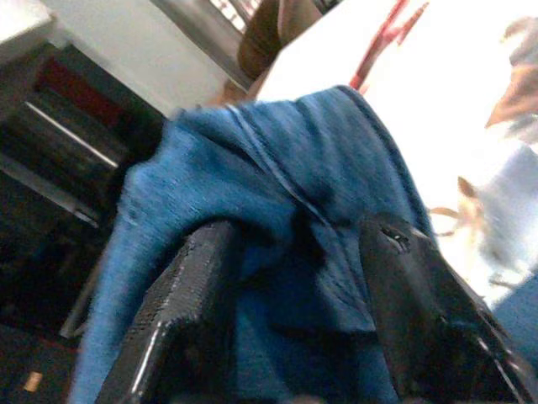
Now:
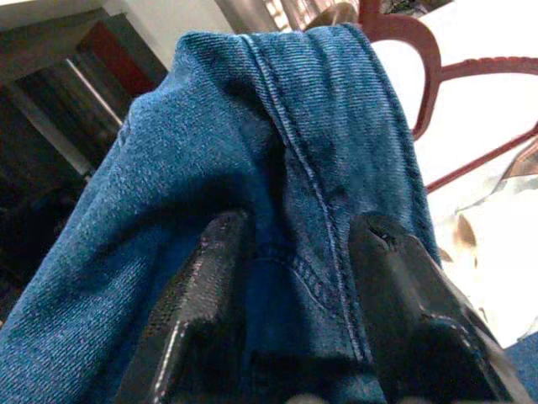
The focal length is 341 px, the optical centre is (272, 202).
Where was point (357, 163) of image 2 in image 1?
moved
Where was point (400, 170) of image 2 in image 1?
moved
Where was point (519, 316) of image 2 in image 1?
[527, 251]
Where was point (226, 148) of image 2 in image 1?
moved
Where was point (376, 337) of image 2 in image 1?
on the gripper
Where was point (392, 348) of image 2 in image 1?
on the gripper
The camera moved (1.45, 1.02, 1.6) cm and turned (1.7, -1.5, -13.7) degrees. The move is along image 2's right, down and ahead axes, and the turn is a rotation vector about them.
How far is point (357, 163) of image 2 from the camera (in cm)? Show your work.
In image 1: it moved, so can't triangulate
Depth by eye ≈ 10.1 cm
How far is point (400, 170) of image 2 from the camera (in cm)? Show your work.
In image 1: it moved, so can't triangulate
Depth by eye ≈ 10.0 cm
